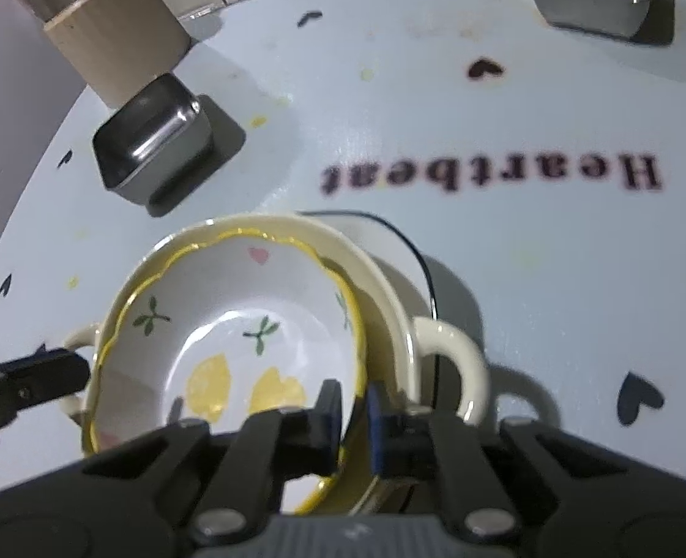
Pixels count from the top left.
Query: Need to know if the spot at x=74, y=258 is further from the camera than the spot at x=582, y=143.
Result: yes
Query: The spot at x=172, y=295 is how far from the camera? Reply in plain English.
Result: The spot at x=172, y=295 has a depth from the camera of 8.3 inches.
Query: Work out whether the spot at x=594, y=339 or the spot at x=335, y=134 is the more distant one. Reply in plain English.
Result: Of the spot at x=594, y=339 and the spot at x=335, y=134, the one sitting further away is the spot at x=335, y=134.
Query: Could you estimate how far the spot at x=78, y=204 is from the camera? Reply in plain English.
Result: The depth of the spot at x=78, y=204 is 16.9 inches.
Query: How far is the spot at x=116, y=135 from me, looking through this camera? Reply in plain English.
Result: The estimated depth of the spot at x=116, y=135 from the camera is 16.0 inches.
